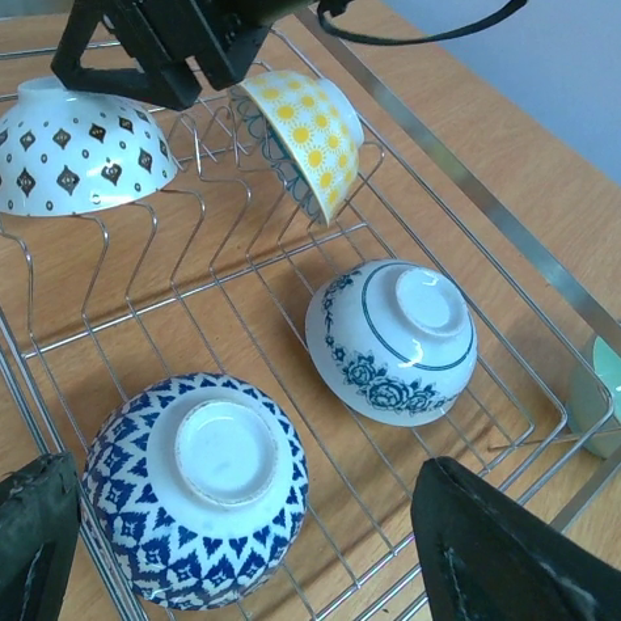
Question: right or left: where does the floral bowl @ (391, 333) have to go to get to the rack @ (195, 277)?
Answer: left

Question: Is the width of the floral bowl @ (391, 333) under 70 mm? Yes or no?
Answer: no

